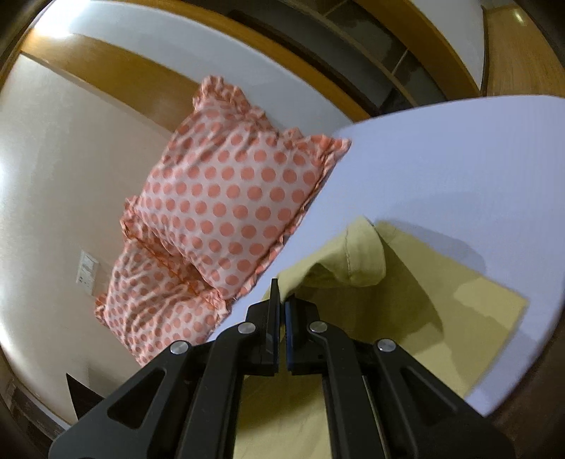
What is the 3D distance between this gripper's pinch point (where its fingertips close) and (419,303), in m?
0.104

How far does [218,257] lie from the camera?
0.441 m

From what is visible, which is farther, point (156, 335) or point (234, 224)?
point (156, 335)

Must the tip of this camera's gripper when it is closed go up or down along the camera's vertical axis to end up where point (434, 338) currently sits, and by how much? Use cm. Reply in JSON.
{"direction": "down", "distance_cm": 3.8}

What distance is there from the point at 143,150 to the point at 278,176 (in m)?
0.445

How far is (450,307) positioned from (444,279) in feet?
0.076

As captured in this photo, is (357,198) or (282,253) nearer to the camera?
(357,198)

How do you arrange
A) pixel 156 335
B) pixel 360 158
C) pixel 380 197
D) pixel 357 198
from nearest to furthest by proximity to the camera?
pixel 380 197
pixel 357 198
pixel 360 158
pixel 156 335

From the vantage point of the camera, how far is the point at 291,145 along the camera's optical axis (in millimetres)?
457

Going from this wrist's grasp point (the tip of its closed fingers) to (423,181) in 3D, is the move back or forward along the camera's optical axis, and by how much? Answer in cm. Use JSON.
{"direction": "forward", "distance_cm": 6.9}

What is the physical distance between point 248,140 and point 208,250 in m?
0.246

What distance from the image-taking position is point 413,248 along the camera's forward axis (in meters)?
0.161

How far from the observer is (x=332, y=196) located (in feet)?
1.204

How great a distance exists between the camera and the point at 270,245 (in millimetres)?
447

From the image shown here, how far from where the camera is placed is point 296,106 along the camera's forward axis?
57.7 cm

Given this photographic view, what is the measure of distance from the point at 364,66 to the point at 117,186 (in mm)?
2038

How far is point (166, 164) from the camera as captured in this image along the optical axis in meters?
0.461

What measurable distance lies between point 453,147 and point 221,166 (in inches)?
16.10

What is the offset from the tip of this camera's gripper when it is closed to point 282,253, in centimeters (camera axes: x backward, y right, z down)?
(-28.1, -0.1, 0.7)

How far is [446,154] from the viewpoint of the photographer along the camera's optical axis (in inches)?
7.01

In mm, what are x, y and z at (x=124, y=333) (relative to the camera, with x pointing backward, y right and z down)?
(-537, -540, 352)

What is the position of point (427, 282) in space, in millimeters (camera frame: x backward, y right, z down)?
(-136, 110, 40)

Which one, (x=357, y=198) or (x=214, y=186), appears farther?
(x=214, y=186)

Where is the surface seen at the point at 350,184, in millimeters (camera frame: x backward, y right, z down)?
(-336, 110, -73)

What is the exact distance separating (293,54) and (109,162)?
0.666 metres

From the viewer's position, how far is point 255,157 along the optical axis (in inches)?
16.62

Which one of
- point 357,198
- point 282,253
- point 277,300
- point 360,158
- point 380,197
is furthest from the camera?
point 282,253
